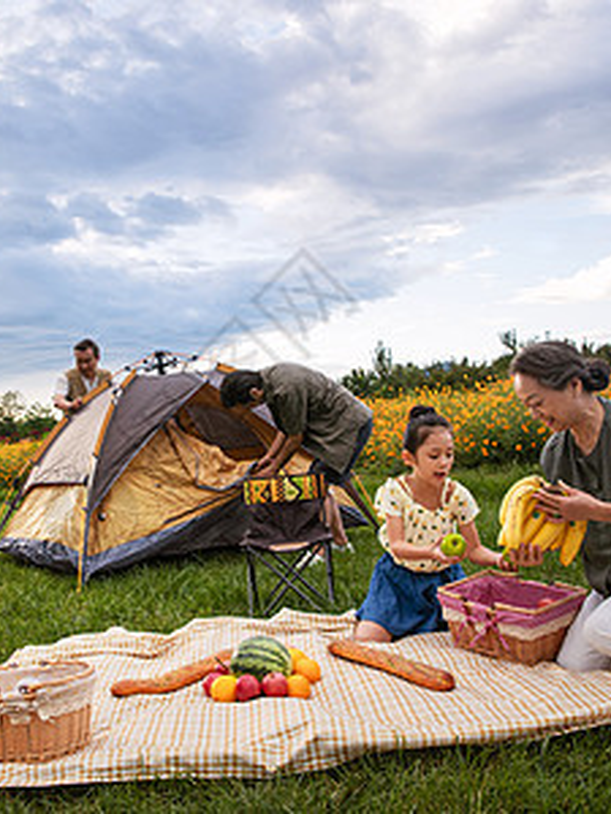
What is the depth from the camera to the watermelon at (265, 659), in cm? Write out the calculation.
Opposite edges: (230, 662), (292, 662)
Actual span parallel to the image plane ≈ 26.8 cm
Span in the image = 292 - 230 = 62 px
Focal length ≈ 750 px
Distance = focal length · actual span / span in the image = 750 · 26.8 / 62 = 324.2 cm
